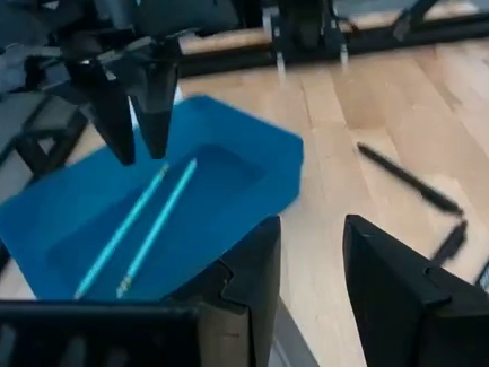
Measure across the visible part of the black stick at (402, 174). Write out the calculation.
Actual size ≈ 14.1 cm
Opposite edges: (358, 143), (461, 215)
Size in the image = √((461 - 358)² + (215 - 143)²) = 126 px
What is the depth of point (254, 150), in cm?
43.4
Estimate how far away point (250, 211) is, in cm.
33.5
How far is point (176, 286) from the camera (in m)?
0.261
